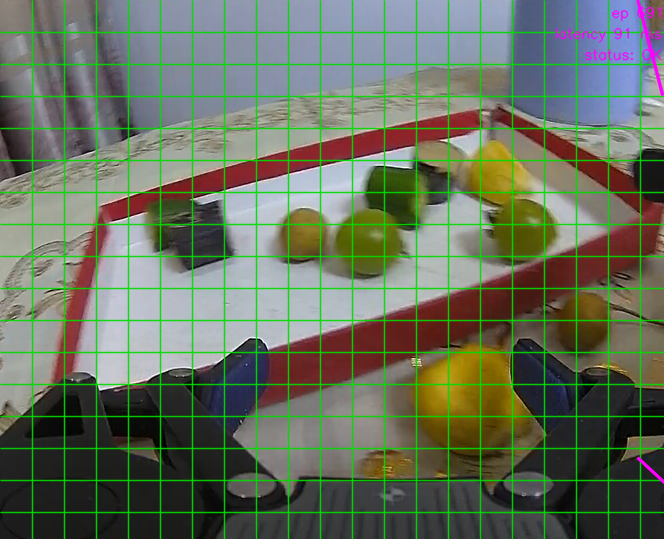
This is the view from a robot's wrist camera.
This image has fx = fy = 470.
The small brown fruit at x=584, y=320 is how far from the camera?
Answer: The camera sees the small brown fruit at x=584, y=320 at a depth of 18.0 cm.
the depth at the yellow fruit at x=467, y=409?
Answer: In camera coordinates, the yellow fruit at x=467, y=409 has a depth of 15.6 cm.
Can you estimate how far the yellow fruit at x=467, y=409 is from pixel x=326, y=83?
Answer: The distance from pixel x=326, y=83 to the yellow fruit at x=467, y=409 is 104.9 cm.
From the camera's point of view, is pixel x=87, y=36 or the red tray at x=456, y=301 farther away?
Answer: Between the red tray at x=456, y=301 and pixel x=87, y=36, the one lying at greater depth is pixel x=87, y=36.
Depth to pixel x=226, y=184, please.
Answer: Along the camera's viewing axis, pixel x=226, y=184 is 32.6 cm out.
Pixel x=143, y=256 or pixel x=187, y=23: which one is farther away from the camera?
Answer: Of pixel x=143, y=256 and pixel x=187, y=23, the more distant from the viewpoint is pixel x=187, y=23.
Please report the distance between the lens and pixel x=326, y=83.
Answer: The camera is separated from pixel x=326, y=83 by 107.7 cm.
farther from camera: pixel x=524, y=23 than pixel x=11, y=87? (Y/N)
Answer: N
